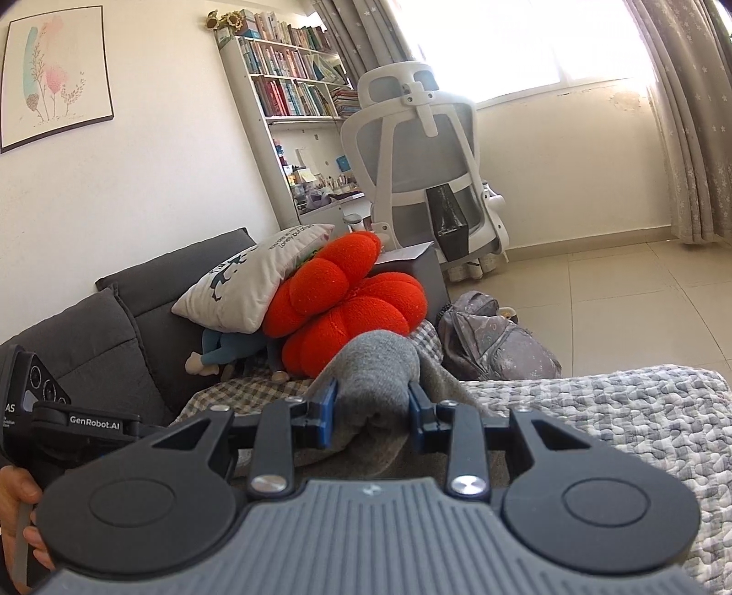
Which of the white pillow at pixel (247, 284) and point (378, 565) is at the greater distance from the camera?
white pillow at pixel (247, 284)
What's the 3D distance the grey backpack at pixel (494, 339) to the bookshelf at pixel (293, 92), in cm? Number only.
160.1
How far does point (413, 110) lie from the point of view of this shot, in cm? Number only.
90.4
Taking depth into account, what's the distance between point (121, 181) and point (300, 183), in cm? Number only.
85.0
What is the direct line distance between point (395, 95) and the white office chair at pixel (426, 183), in cm? Number only.
31.5
